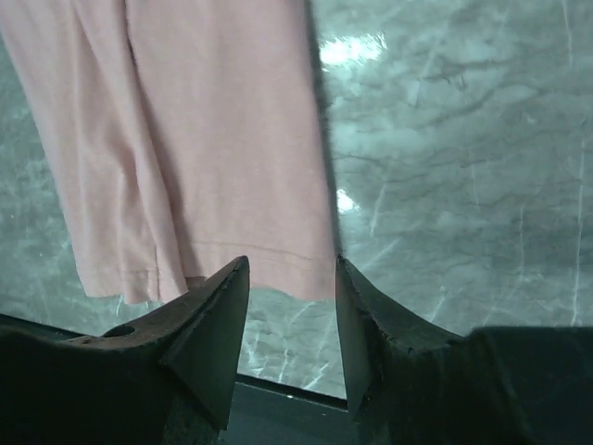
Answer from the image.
<question>What's the z-distance of pixel x=564, y=107 from the camera? Report lengths in millimetres.</question>
<answer>151</answer>
<question>Can you tell me which is farther away, pixel x=167, y=428 or pixel x=346, y=170?</question>
<answer>pixel x=346, y=170</answer>
<question>Where along the depth axis is pixel x=177, y=395, counting from the camera? Report lengths in millimetres.</question>
<answer>69</answer>
<question>what is distance of pixel x=299, y=243 to the camera
Report lengths in millimetres.</question>
<answer>211</answer>
<question>How far is pixel x=564, y=107 away from pixel x=177, y=395? Report lengths in millimetres.</question>
<answer>176</answer>
<question>Is pixel x=456, y=111 more than 70 millimeters from where the picture was taken?</question>
<answer>yep</answer>
<question>What's the camera's distance to pixel x=502, y=96? Report lengths in millimetres.</question>
<answer>159</answer>
